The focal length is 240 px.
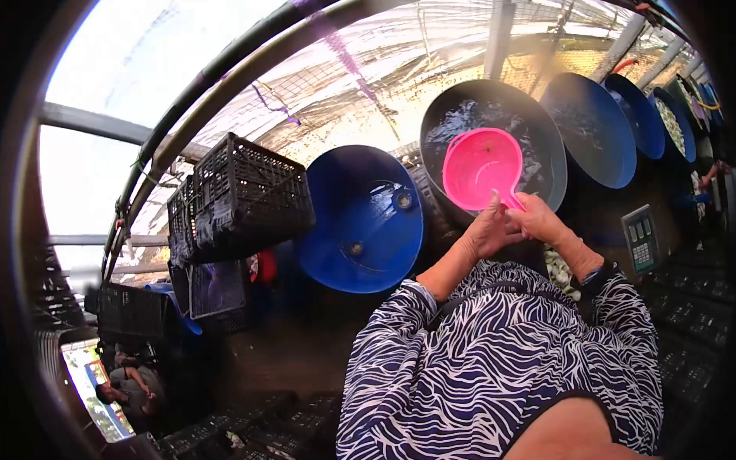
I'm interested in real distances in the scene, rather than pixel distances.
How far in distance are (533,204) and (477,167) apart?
0.773ft

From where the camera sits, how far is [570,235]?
267 mm

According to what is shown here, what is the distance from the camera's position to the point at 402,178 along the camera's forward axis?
4.192 feet

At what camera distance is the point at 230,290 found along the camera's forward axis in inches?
41.26

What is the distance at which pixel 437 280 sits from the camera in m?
0.37

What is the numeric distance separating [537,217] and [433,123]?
2.340 ft

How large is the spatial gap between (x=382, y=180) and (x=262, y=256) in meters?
0.79

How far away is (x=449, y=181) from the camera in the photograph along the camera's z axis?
539 mm

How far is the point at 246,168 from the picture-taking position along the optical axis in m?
0.65

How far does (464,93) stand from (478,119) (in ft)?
0.42

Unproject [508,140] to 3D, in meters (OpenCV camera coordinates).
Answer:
(0.290, -0.187, 0.407)

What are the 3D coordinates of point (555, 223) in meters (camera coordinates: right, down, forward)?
(0.292, -0.009, 0.287)

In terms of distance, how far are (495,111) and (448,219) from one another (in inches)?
23.56

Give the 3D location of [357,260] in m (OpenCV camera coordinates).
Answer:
(-0.060, 0.164, 1.292)

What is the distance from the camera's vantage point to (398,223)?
1.25 m

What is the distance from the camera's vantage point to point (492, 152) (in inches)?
19.52

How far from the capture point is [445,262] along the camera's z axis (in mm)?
389
